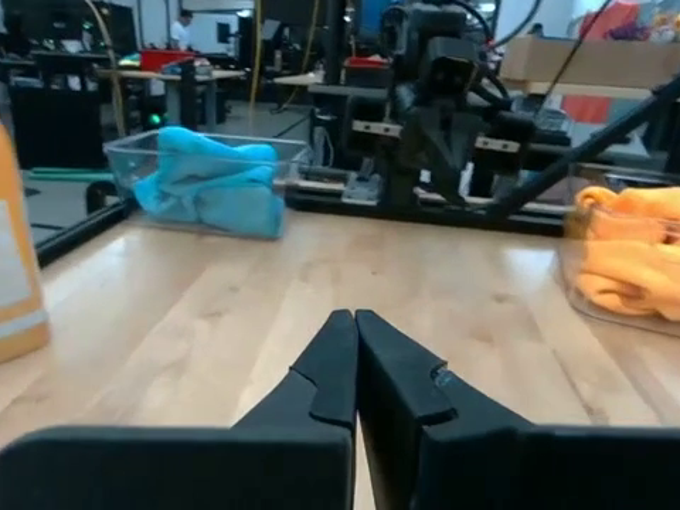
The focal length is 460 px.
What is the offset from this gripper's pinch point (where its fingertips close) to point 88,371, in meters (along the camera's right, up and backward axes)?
(-0.183, -0.063, -0.205)

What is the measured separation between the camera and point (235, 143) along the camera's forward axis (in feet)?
2.150

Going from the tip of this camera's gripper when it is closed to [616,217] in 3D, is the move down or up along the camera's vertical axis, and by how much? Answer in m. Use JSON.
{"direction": "up", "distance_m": 0.055}

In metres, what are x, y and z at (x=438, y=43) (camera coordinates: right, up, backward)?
(0.093, 0.203, -0.447)

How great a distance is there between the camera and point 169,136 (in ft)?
1.711

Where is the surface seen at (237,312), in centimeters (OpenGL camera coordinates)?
(-9.3, -5.2, -40.9)

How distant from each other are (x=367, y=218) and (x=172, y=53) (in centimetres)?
475.1

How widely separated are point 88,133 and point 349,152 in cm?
405.3

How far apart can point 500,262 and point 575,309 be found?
0.117m

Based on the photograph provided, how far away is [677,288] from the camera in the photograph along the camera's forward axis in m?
0.424

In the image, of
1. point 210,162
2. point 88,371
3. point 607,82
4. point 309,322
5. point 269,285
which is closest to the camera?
point 88,371

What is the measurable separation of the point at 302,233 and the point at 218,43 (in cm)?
537.0

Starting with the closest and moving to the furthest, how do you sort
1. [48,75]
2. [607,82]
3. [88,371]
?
[88,371] < [607,82] < [48,75]

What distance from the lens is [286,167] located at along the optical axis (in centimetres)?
57.0

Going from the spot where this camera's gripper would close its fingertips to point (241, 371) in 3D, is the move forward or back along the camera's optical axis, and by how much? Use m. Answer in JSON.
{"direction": "forward", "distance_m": 0.223}

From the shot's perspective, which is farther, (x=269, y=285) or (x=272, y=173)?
(x=272, y=173)

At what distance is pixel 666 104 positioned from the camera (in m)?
0.594

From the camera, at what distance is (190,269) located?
48.2cm

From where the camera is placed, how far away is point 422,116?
17.44 inches

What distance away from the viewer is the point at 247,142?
0.661 m

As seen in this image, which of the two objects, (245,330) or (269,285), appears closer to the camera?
(245,330)

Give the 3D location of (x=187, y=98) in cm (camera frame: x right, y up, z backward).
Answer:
(-136.3, 139.6, -401.2)

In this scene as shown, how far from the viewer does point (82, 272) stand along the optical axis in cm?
45.4

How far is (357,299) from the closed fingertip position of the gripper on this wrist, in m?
0.343

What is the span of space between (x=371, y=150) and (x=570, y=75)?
1.998 m

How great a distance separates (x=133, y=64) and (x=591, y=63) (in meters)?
4.232

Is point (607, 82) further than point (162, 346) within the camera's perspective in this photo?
Yes
